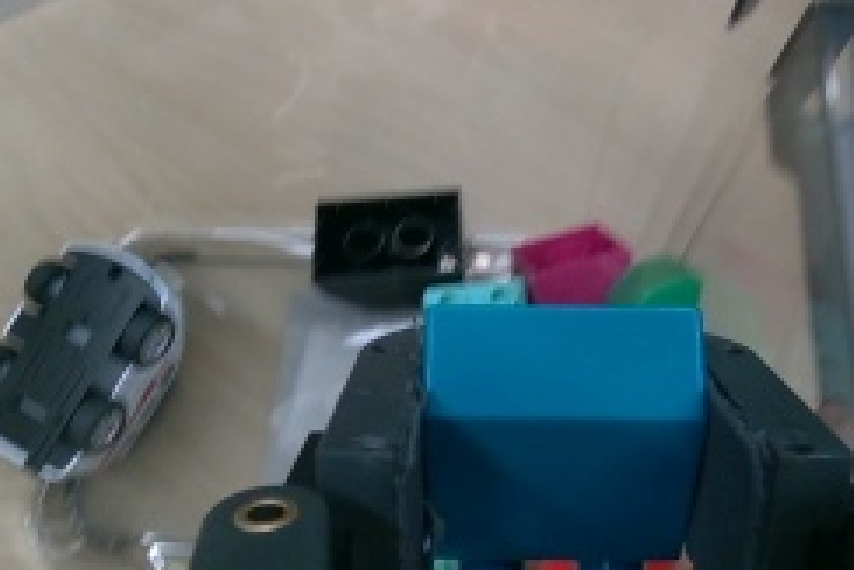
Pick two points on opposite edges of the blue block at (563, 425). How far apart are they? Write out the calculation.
Actual size ≈ 3.0 cm
Edge pixels: (561, 557), (566, 308)
Apparent size = √((566 − 561)² + (557 − 308)²) = 249 px
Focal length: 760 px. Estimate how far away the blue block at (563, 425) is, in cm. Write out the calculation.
Distance = focal length × actual size / apparent size = 760 × 3.0 / 249 = 9.2 cm
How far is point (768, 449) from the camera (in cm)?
7.3
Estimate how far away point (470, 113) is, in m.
0.294
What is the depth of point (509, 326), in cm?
9.1
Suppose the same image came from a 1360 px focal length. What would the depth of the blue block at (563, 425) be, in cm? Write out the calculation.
Distance = focal length × actual size / apparent size = 1360 × 3.0 / 249 = 16.4 cm
